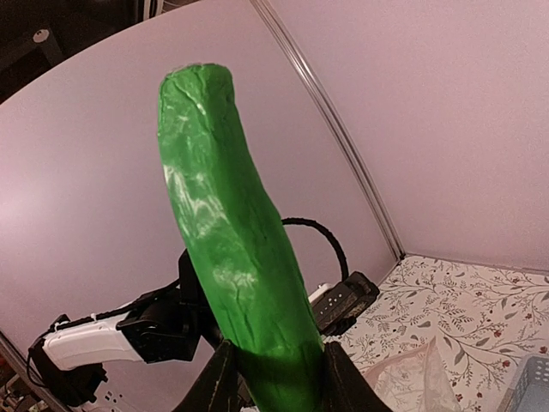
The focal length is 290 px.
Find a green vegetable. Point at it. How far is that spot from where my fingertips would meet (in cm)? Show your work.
Where the fingertips would meet: pixel (279, 354), depth: about 9.3 cm
Green vegetable: pixel (241, 252), depth: about 8.3 cm
Forward = object depth - fingertip depth = 8.3 - 9.3 = -1.0 cm
Right of the fingertips: about -1.1 cm
Down from the fingertips: about -3.8 cm
Distance = sqrt(forward^2 + right^2 + down^2) = sqrt((-1.0)^2 + (-1.1)^2 + (-3.8)^2) = 4.1 cm
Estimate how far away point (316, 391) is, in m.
0.082
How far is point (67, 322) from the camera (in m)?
0.332
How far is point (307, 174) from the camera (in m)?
0.756
